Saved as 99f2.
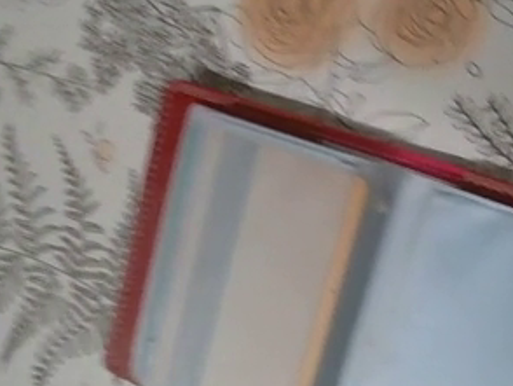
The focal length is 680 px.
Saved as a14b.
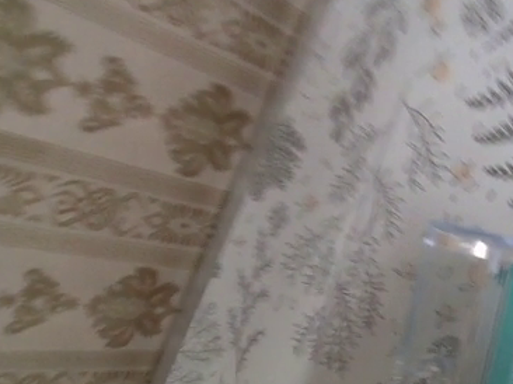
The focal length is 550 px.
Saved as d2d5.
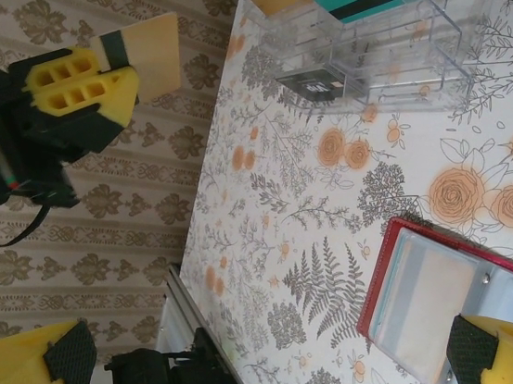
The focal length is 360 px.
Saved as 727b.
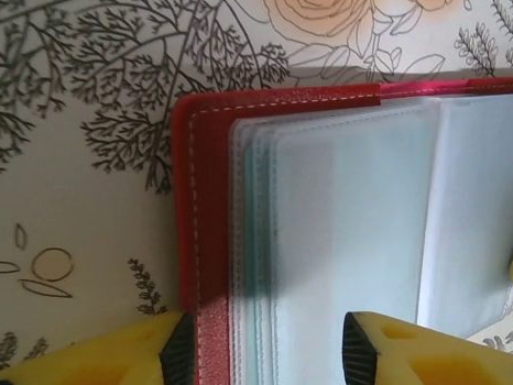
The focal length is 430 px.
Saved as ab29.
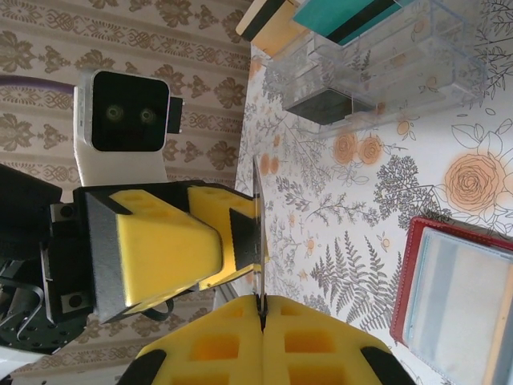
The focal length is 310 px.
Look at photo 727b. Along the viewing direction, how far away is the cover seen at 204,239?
I'd estimate 94 millimeters.
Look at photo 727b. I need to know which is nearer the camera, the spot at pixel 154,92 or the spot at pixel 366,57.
Closer: the spot at pixel 154,92
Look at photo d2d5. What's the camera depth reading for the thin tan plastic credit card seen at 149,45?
Depth: 244 millimeters.
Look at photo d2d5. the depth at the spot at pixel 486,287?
It's about 216 millimeters away.
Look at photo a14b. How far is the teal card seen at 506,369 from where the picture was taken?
Close to 142 millimeters.
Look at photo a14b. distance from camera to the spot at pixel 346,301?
Approximately 299 millimeters.
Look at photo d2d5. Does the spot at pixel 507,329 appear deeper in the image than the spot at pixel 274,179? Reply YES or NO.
NO
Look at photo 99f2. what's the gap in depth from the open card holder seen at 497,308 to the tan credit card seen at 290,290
The tan credit card seen at 290,290 is 31 millimeters farther back.
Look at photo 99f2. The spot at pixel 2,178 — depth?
Around 284 millimeters.
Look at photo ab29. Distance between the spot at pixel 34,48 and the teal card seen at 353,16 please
The distance is about 589 millimeters.
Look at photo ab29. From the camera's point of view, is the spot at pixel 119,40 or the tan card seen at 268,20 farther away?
the spot at pixel 119,40
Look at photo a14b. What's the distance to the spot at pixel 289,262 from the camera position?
It's about 336 millimeters away.
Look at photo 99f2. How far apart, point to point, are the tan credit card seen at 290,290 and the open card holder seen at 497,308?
They're about 58 millimeters apart.
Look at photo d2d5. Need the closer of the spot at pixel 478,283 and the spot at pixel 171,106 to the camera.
Going with the spot at pixel 478,283.
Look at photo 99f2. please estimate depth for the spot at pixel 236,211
I'd estimate 205 millimeters.
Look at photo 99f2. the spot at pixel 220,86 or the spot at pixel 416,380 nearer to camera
Should be the spot at pixel 416,380.
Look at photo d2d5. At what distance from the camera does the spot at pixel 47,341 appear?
About 78 millimeters.
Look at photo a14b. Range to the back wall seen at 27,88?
Approximately 314 millimeters.
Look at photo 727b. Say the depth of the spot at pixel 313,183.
Close to 100 millimeters.
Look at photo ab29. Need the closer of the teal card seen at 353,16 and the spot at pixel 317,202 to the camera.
The teal card seen at 353,16 is closer.
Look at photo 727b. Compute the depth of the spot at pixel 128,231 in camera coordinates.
I'd estimate 92 millimeters.
